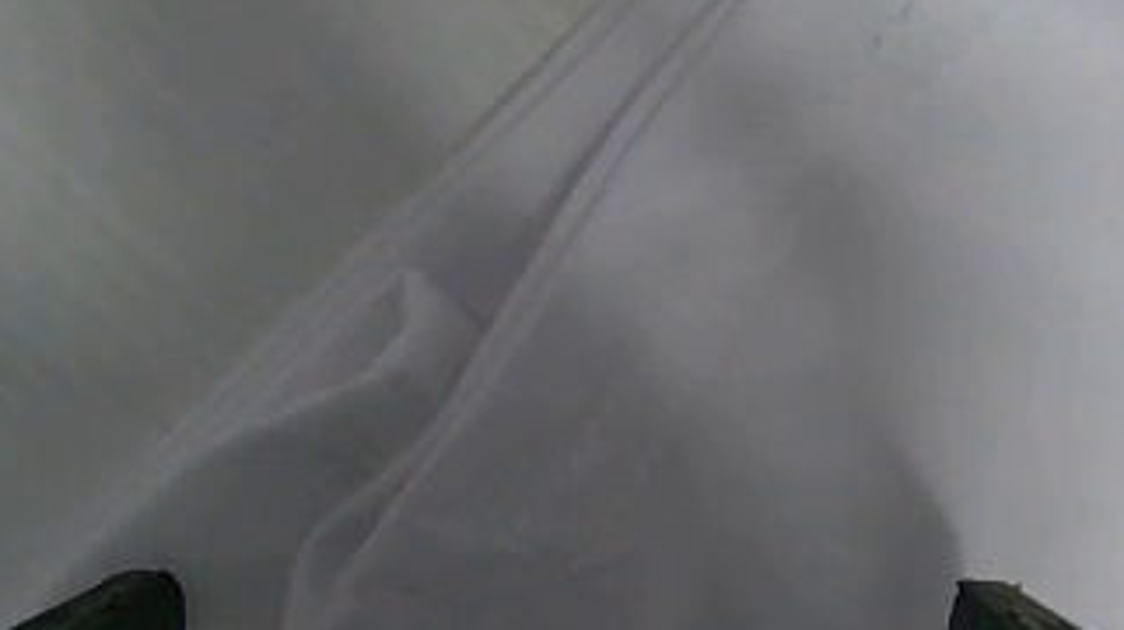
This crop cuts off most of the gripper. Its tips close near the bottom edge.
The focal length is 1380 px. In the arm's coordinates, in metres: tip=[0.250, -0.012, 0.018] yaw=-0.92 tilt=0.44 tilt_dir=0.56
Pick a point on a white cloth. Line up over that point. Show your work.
White cloth: pixel (1090, 194)
Where the gripper would land: (557, 579)
Error right in the image ≈ 0.054 m
Error up in the image ≈ 0.044 m
Image right, in the arm's axes = (cos(yaw), sin(yaw)) = (cos(-0.92), sin(-0.92)) = (0.606, -0.796)
Image up, in the arm's axes = (-sin(yaw), cos(yaw)) = (0.796, 0.606)
Move = error right × image right + error up × image up = 0.054 × (0.606, -0.796) + 0.044 × (0.796, 0.606) = (0.068, -0.016) m
New position = tip + move = (0.250, -0.012) + (0.068, -0.016) = (0.318, -0.028) m
Length of the move = √(0.068² + (-0.016)²) = 0.070 m
Lined up to begin with (within 0.02 m)? 0.070 ≥ 0.02, so no
